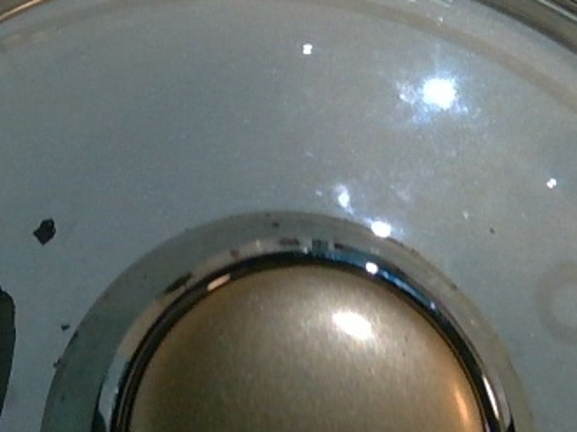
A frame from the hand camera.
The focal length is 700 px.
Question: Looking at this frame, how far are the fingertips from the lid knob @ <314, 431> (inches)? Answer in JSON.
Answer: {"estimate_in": 1.0}

